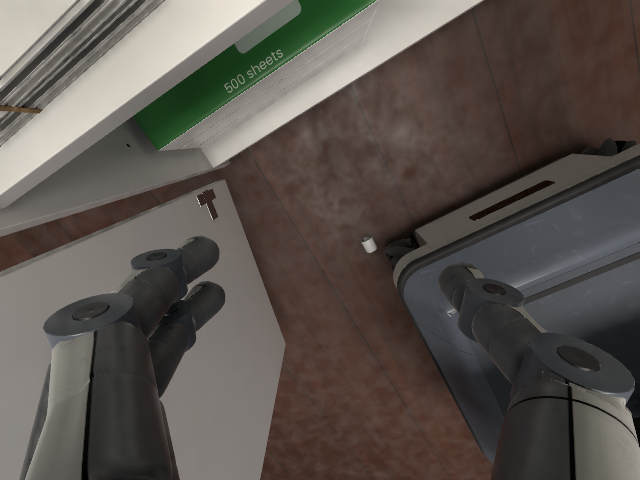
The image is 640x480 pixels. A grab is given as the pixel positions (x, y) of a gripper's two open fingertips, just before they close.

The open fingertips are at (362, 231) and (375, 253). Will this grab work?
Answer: Yes

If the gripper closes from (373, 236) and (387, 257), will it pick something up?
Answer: No

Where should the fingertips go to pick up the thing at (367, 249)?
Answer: [[359, 247], [377, 238]]

